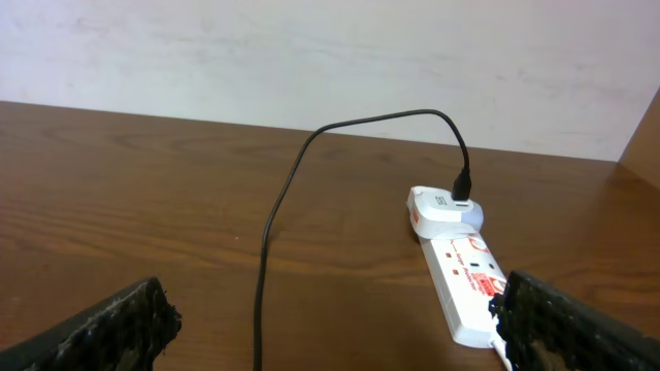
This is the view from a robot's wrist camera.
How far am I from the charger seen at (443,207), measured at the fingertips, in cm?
About 26.8 cm from the charger seen at (443,207).
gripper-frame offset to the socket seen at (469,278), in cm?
Using the gripper's own axes, the move from the fingertips to the socket seen at (469,278) is 12.8 cm right, 13.1 cm down and 16.7 cm forward.
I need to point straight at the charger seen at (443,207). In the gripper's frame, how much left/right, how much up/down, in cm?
The gripper should go 11.6 cm right and 9.0 cm down.
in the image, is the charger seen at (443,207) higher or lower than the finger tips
The charger seen at (443,207) is higher in the image.
